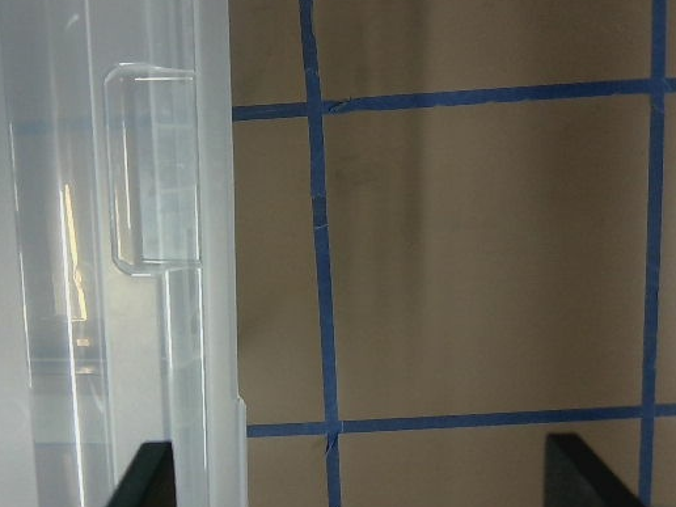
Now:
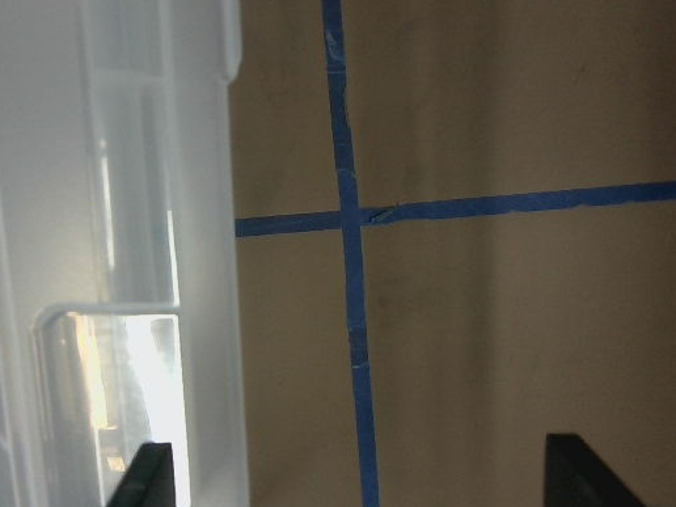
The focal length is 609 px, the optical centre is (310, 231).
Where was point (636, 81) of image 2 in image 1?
[530, 6]
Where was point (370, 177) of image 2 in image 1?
[330, 76]
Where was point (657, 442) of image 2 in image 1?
[549, 292]
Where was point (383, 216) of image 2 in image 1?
[339, 107]
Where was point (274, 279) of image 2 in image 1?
[255, 156]
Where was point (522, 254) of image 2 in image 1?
[445, 139]
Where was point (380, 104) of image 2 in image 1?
[338, 19]
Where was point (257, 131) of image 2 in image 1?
[244, 38]
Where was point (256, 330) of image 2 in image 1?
[240, 197]
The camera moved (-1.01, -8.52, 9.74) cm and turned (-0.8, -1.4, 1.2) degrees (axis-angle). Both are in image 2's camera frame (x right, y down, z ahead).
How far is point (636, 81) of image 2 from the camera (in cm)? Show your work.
Same point in image 1: (530, 6)
Lens distortion: small
With the camera's turn undone = (530, 6) rotated by (0.8, 1.4, -1.2) degrees = (543, -11)
Shift in x = 543 - 636 = -93 px
Pixels from centre = 543 - 310 = 233 px
Depth = (focal length · move right - pixels from centre · move ahead) / shift = (609 · (-1.01) - 233 · 9.74) / (-93) = (-615.09 - 2269.42) / (-93) = -2884.51 / (-93) = 31.0 cm
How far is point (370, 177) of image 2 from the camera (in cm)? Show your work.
Same point in image 1: (330, 76)
Lens distortion: small
With the camera's turn undone = (330, 76) rotated by (0.8, 1.4, -1.2) degrees = (342, 66)
Shift in y = 66 - 177 = -111 px
Pixels from centre = 66 - 231 = -165 px
Depth = (focal length · move down - pixels from centre · move ahead) / shift = (609 · (-8.52) - (-165) · 9.74) / (-111) = (-5188.68 - (-1607.1)) / (-111) = -3581.58 / (-111) = 32.3 cm
